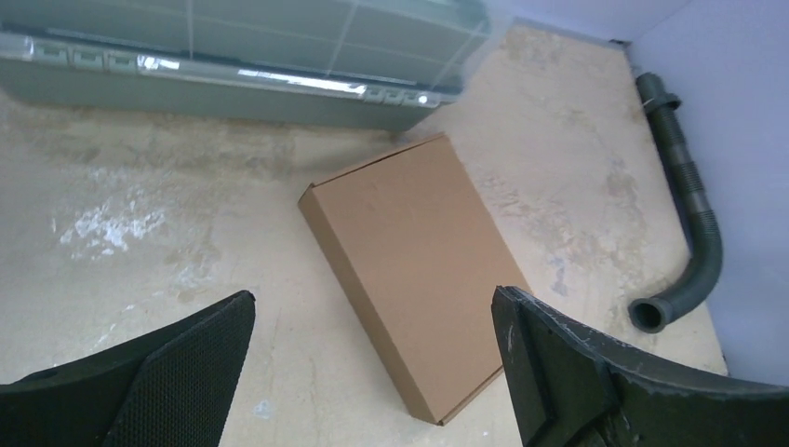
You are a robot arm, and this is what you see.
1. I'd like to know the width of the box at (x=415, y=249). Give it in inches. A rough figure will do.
The box at (x=415, y=249): about 7 in.
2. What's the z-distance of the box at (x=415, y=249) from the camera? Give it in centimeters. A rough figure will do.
42 cm from the camera.
